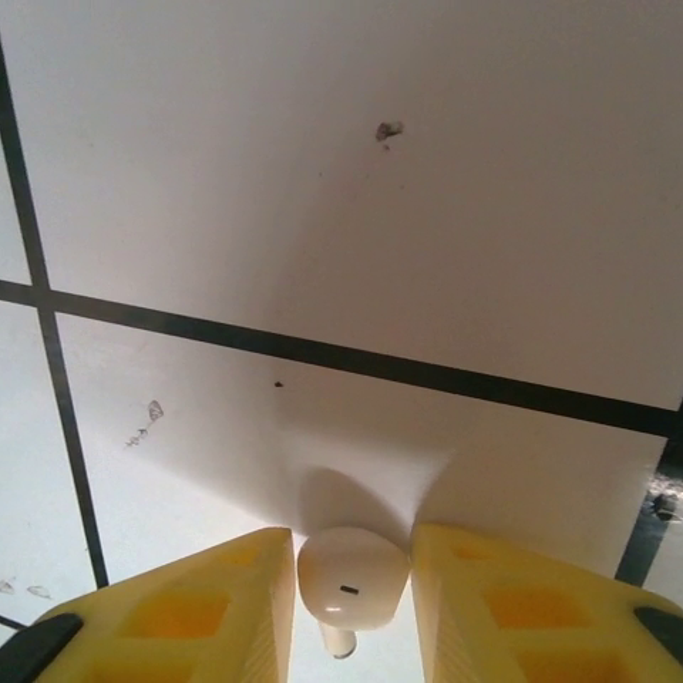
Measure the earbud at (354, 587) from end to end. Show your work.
Real span ≈ 1.9 cm
Edges: (311, 536), (385, 624)
Span in the image = √((385 - 311)² + (624 - 536)²) = 115 px
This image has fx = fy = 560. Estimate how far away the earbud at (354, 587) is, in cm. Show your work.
Distance from the camera = focal length · real span / span in the image = 560 · 1.9 / 115 = 9.3 cm
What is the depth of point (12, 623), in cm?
15.0
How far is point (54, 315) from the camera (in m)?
0.10
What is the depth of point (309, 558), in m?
0.09
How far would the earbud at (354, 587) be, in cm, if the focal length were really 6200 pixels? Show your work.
Distance from the camera = focal length · real span / span in the image = 6200 · 1.9 / 115 = 102.4 cm
